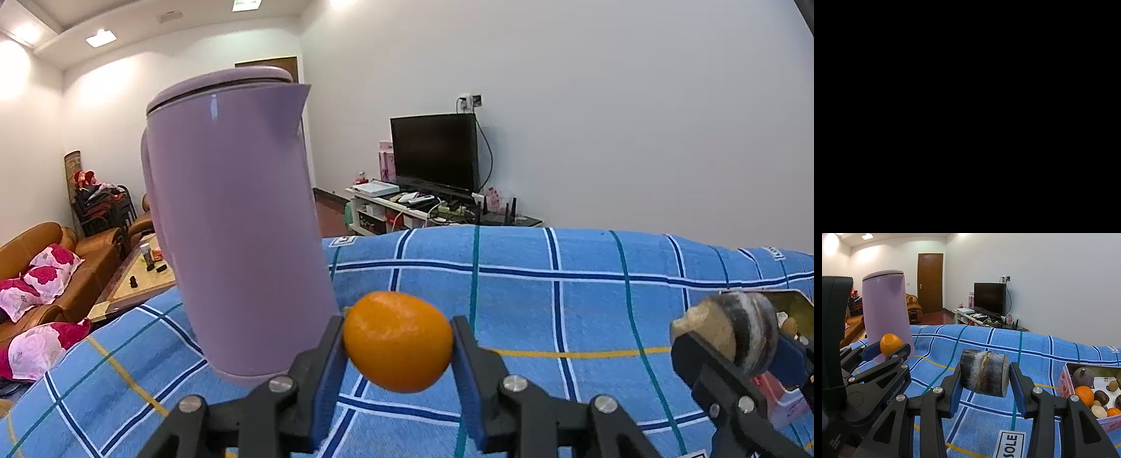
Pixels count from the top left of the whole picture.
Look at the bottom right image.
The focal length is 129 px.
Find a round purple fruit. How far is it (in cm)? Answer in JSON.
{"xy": [1083, 377], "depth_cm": 18.4}
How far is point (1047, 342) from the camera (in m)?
0.292
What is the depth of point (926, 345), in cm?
33.8
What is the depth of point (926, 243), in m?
3.237
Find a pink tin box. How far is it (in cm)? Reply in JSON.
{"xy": [1064, 382], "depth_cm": 19.6}
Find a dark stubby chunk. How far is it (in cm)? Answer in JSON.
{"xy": [984, 375], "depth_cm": 9.0}
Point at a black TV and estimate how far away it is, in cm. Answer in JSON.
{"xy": [990, 298], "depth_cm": 190.2}
